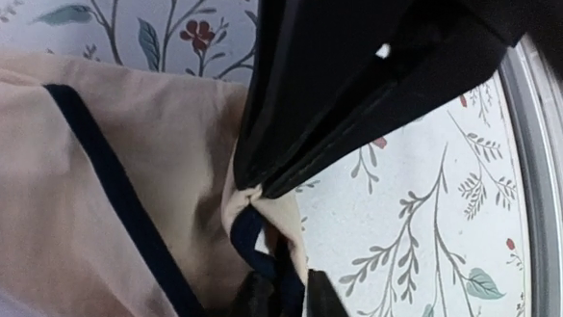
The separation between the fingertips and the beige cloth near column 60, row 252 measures 8 cm.
